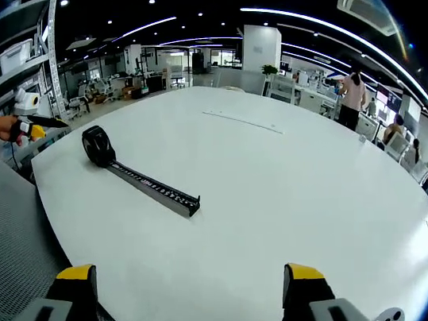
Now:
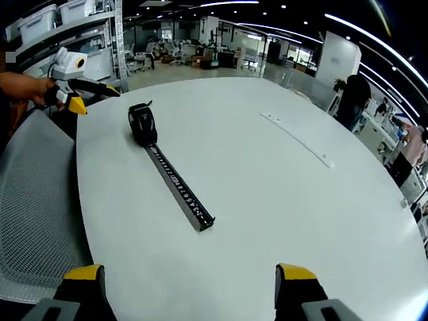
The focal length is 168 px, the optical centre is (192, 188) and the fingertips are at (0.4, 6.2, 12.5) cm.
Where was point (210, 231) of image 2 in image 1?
[200, 213]
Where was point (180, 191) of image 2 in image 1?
[155, 189]
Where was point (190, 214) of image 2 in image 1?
[173, 205]
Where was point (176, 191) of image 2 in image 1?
[151, 191]
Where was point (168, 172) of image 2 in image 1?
[137, 178]
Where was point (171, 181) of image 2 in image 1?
[143, 184]
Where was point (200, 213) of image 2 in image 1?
[183, 199]
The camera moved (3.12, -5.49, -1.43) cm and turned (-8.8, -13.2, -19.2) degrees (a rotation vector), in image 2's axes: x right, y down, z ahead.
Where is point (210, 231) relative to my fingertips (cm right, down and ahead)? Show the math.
Same point in image 1: (200, 213)
Lens distortion: small
Without the rotation = (200, 213) rotated by (8.8, 13.2, 19.2) degrees = (234, 196)
Shift in y = 196 - 231 = -35 px
Pixels from centre = 196 - 188 = 8 px
Depth = (focal length * move down - pixels from centre * move ahead) / shift = (168 * (-5.49) - 8 * (-1.43)) / (-35) = (-922.32 - (-11.44)) / (-35) = -910.88 / (-35) = 26.0 cm
Right of the camera: about 2.9 cm
Down from the camera: about 6.8 cm
Offset = (right, down, depth) - fingertips = (2.9, 6.8, 26.0) - (0.4, 6.2, 12.5) = (2.5, 0.6, 13.5) cm
Between the fingers? no
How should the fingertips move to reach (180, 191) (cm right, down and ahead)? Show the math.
Same point in image 1: (155, 189)
Lens distortion: small
Without the rotation = (155, 189) rotated by (8.8, 13.2, 19.2) degrees = (199, 158)
Shift in y = 158 - 191 = -33 px
Pixels from centre = 158 - 188 = -30 px
Depth = (focal length * move down - pixels from centre * move ahead) / shift = (168 * (-5.49) - (-30) * (-1.43)) / (-33) = (-922.32 - 42.9) / (-33) = -965.22 / (-33) = 29.2 cm
Right of the camera = (x - centre x) * depth / focal length = (180 - 192) * 29.2 / 168 = -2.1 cm
Down from the camera = (y - centre y) * depth / focal length = (191 - 188) * 29.2 / 168 = 0.5 cm
Offset = (right, down, depth) - fingertips = (-2.1, 0.5, 29.2) - (0.4, 6.2, 12.5) = (-2.5, -5.7, 16.7) cm
Between the fingers? no
